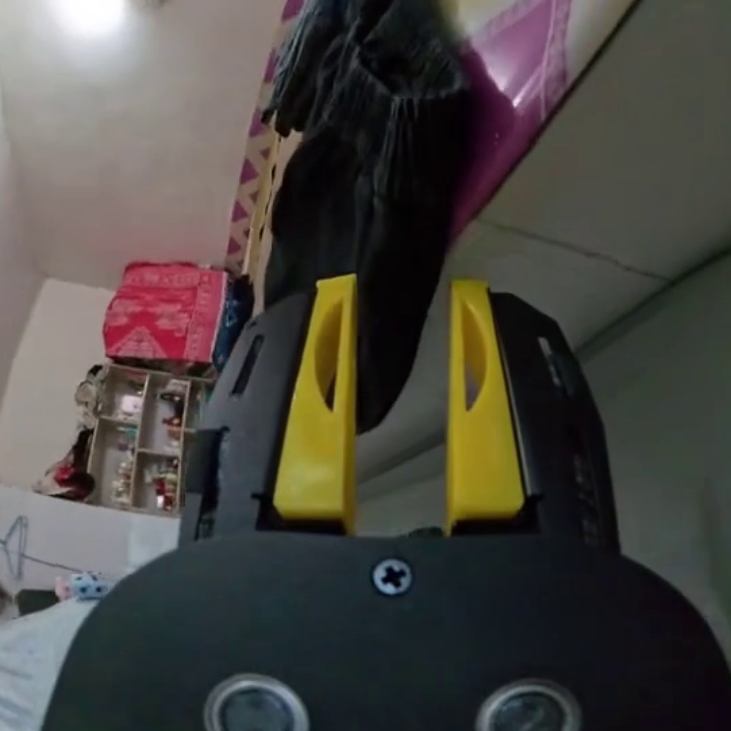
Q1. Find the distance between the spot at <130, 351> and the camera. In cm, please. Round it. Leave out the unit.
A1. 287

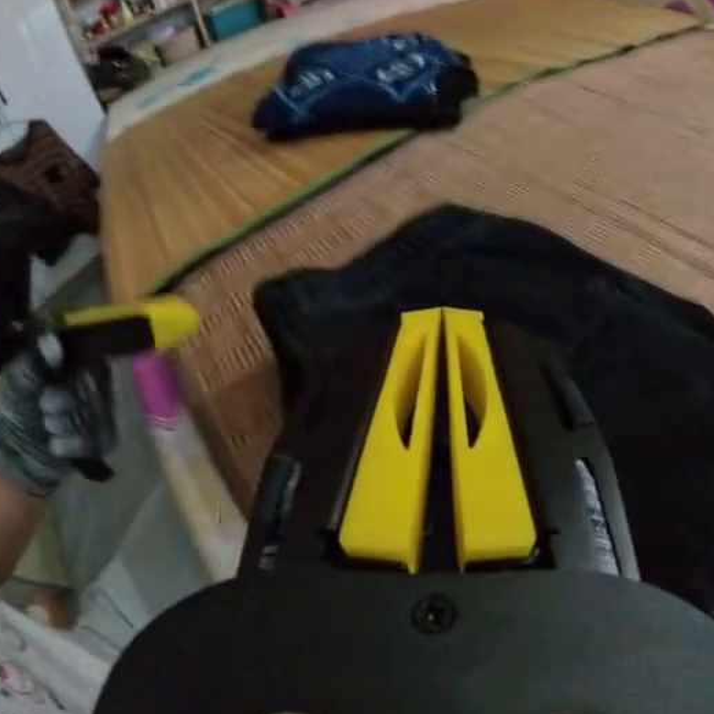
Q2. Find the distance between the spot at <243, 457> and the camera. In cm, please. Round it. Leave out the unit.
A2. 29

